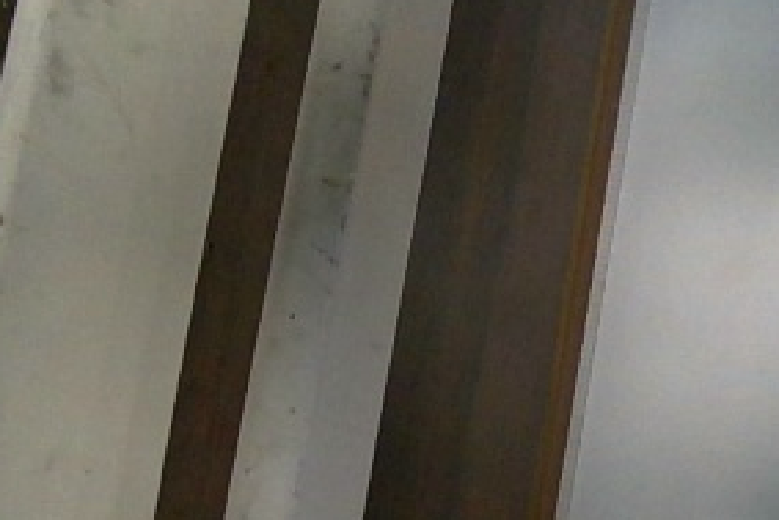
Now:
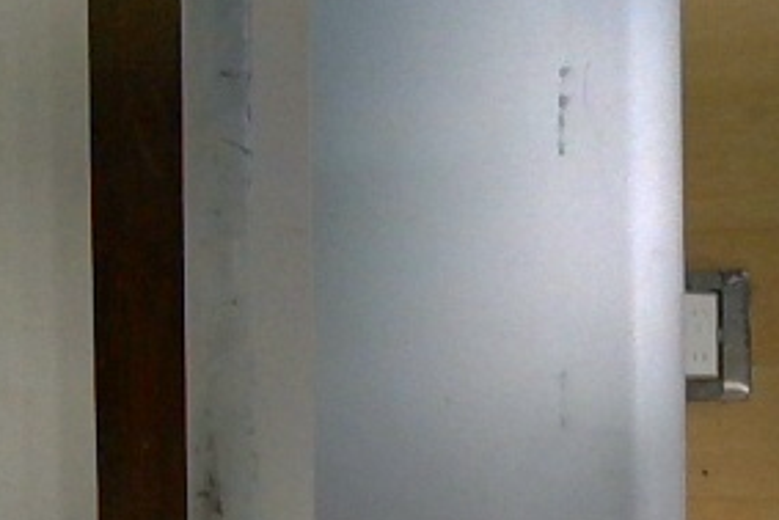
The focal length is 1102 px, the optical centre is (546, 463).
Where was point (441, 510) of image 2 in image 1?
out of view
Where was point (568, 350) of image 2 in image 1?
out of view
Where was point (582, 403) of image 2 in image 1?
out of view
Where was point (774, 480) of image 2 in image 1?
out of view
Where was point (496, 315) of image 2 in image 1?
out of view
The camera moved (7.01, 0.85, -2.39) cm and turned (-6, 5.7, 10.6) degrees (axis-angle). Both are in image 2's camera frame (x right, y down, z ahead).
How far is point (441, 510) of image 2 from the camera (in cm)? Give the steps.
Match in image 1: out of view, so can't triangulate
Depth by eye ≈ 27.5 cm
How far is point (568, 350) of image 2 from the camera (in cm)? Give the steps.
Match in image 1: out of view, so can't triangulate
Depth by eye ≈ 26.0 cm
